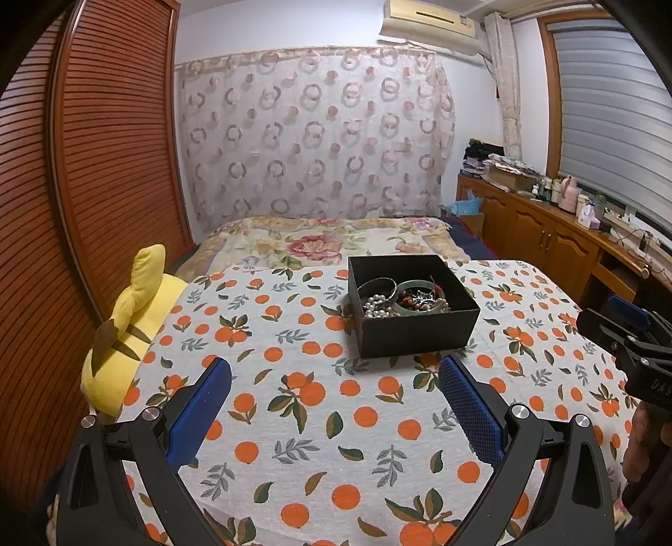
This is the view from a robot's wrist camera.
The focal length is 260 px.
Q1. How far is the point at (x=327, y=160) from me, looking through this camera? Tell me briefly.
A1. Looks like 1.91 meters.

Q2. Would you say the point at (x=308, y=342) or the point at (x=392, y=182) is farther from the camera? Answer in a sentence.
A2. The point at (x=392, y=182) is the farther one.

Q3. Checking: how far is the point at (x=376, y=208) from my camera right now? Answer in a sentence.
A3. It's roughly 2.16 meters from the lens.

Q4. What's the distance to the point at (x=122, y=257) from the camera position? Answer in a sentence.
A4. The camera is 0.65 meters from the point at (x=122, y=257).

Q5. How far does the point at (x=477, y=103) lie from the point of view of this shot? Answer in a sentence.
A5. The point at (x=477, y=103) sits about 1.65 meters away.

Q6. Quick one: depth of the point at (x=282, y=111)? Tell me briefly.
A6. Roughly 1.66 meters from the viewpoint.

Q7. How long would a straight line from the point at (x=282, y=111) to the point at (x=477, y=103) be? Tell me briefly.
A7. 1.73 meters or so.

